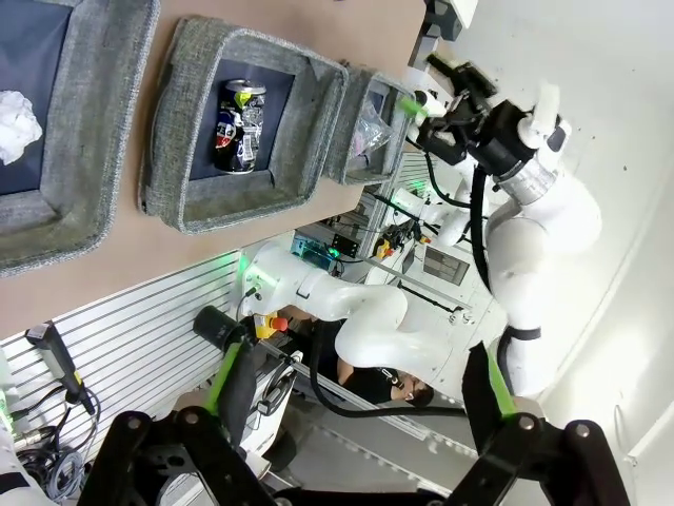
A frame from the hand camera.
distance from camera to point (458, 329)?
3.27 m
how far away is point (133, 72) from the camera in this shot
0.23 m
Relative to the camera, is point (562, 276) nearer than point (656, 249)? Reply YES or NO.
NO
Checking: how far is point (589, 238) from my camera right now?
0.47 m
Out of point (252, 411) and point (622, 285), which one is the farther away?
point (622, 285)
